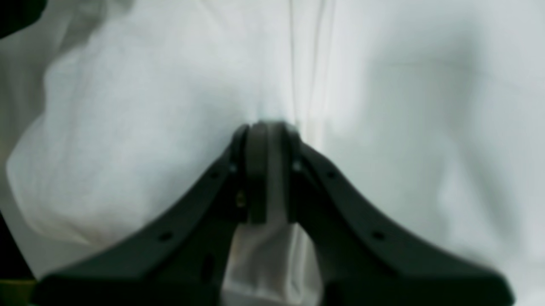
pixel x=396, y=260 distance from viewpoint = 5.1 cm
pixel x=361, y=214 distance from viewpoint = 6.5 cm
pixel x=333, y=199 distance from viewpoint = 7.0 cm
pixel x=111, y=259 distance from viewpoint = 5.1 cm
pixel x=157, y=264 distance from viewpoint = 5.0 cm
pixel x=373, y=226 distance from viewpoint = 6.0 cm
